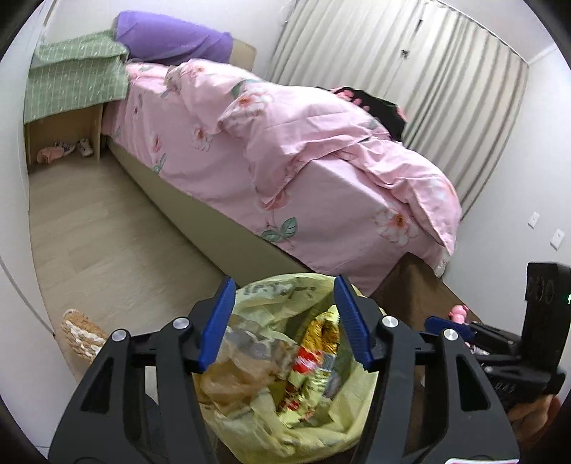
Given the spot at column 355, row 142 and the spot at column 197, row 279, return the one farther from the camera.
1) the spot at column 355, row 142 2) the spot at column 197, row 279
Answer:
2)
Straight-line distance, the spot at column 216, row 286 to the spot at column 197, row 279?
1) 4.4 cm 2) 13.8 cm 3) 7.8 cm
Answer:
3)
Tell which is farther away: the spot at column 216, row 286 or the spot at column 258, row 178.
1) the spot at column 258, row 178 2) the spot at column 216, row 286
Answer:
2)
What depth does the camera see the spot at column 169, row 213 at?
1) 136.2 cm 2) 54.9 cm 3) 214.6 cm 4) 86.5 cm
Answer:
4)
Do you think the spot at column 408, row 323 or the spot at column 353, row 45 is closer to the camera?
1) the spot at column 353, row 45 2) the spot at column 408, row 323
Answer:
2)
